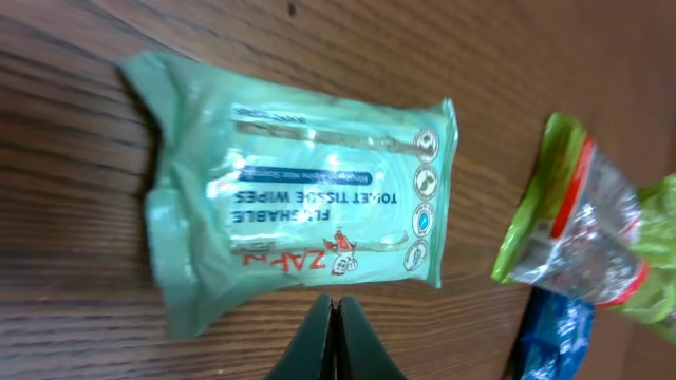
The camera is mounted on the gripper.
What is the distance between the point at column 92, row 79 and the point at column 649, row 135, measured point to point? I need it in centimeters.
69.6 cm
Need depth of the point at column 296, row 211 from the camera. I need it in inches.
4.4 in
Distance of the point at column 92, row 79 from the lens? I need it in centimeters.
9.7 cm
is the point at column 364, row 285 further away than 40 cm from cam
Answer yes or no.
no
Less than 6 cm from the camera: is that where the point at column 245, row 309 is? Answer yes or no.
no
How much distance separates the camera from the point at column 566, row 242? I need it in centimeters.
24.9 cm
